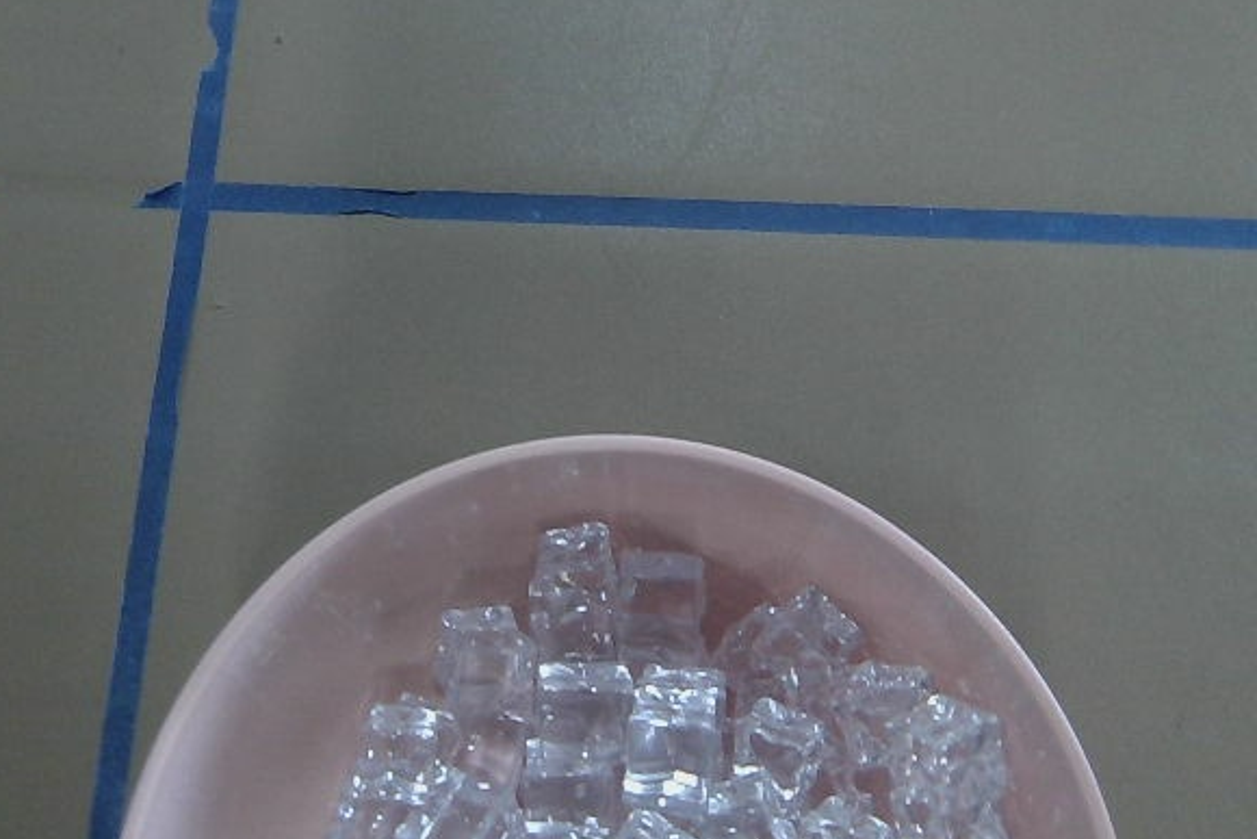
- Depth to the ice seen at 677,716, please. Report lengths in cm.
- It's about 24.9 centimetres away.
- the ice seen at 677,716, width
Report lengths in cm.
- 2.3 centimetres
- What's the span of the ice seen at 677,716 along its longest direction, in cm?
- Maybe 3.5 centimetres.
